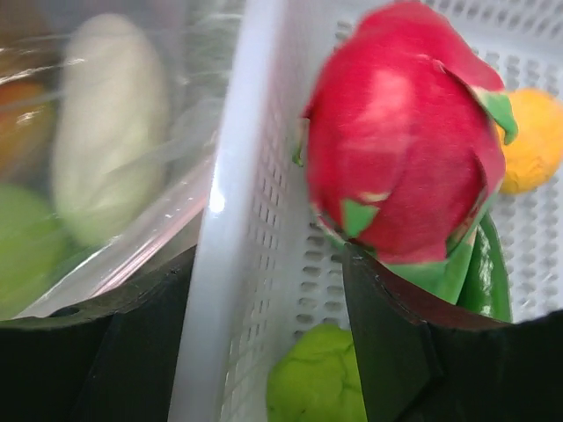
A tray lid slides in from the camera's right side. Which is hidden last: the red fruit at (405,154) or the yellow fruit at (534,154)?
the red fruit
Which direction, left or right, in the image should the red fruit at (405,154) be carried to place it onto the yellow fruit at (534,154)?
right
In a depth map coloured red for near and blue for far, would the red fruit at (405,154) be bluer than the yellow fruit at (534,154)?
no
